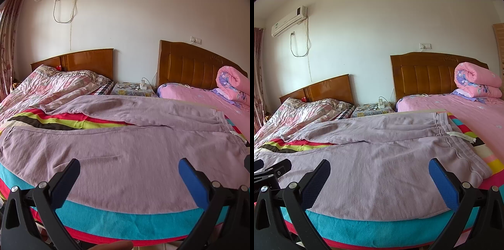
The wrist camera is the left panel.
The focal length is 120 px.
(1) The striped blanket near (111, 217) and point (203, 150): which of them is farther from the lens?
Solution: point (203, 150)
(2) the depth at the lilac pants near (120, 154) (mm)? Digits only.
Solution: 279
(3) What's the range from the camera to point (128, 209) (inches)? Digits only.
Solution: 6.8
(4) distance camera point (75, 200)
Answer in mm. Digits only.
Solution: 182
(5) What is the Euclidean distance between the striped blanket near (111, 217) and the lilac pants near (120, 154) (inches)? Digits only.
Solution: 5.9
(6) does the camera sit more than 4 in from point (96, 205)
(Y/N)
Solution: Y
